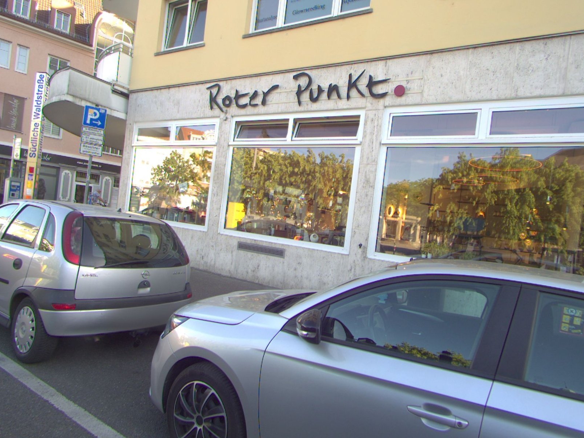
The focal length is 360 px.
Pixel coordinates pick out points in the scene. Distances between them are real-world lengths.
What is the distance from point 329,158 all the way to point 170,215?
5.53m

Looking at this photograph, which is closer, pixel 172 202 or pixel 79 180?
pixel 172 202

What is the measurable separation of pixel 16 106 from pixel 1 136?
199 cm

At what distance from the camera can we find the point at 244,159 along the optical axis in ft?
28.7

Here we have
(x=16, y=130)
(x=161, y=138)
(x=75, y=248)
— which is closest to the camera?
(x=75, y=248)

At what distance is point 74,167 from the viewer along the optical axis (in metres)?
24.9

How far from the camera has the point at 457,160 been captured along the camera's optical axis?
9298 millimetres

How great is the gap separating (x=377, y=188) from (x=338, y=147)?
1.11 meters

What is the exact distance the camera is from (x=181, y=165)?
1176 cm

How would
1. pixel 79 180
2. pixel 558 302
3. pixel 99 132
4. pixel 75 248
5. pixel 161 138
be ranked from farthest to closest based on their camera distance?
pixel 79 180 > pixel 161 138 > pixel 99 132 > pixel 75 248 > pixel 558 302

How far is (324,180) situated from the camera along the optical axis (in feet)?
40.1

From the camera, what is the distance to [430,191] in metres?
11.0

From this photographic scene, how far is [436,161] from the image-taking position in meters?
11.4

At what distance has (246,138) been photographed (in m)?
8.78

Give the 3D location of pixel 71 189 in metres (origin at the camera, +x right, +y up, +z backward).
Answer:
(-14.87, 1.92, -24.92)

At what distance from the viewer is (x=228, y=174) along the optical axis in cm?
831

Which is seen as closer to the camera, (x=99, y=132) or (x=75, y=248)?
(x=75, y=248)

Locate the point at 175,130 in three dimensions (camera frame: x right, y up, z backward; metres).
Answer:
(-2.98, 2.18, -9.41)

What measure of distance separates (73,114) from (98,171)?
1663 cm

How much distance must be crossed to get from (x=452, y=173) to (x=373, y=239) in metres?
9.45

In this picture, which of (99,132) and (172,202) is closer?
(99,132)

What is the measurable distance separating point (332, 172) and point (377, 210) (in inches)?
252

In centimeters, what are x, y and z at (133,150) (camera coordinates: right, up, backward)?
(-444, 184, -1030)
